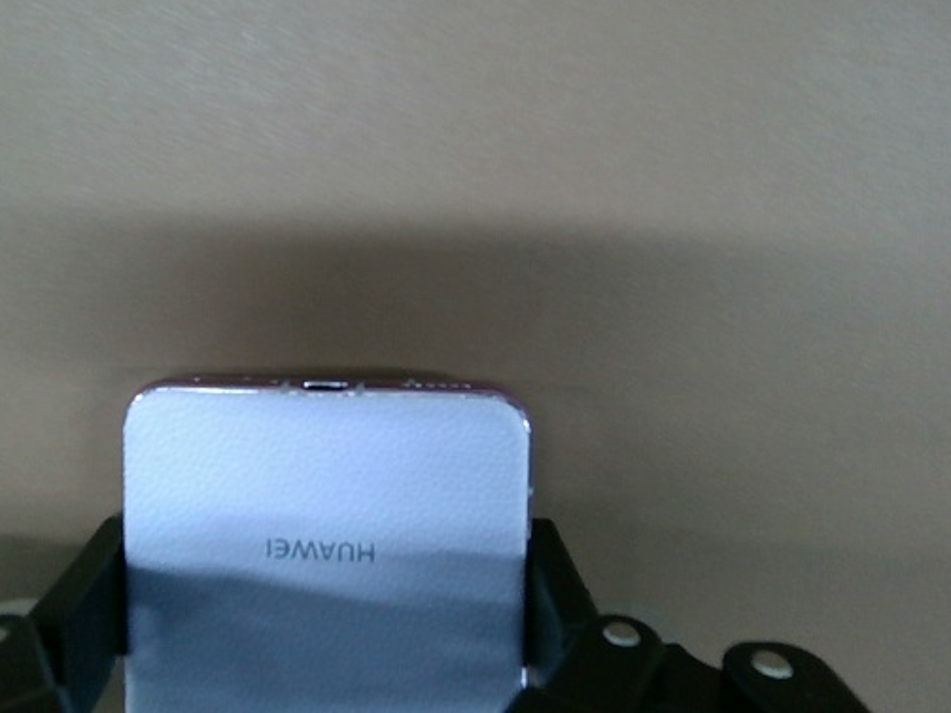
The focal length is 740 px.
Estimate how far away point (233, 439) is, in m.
0.13
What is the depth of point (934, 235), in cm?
14.8
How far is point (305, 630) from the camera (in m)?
0.13
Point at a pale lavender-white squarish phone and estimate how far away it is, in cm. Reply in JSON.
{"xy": [328, 528], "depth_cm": 12.7}
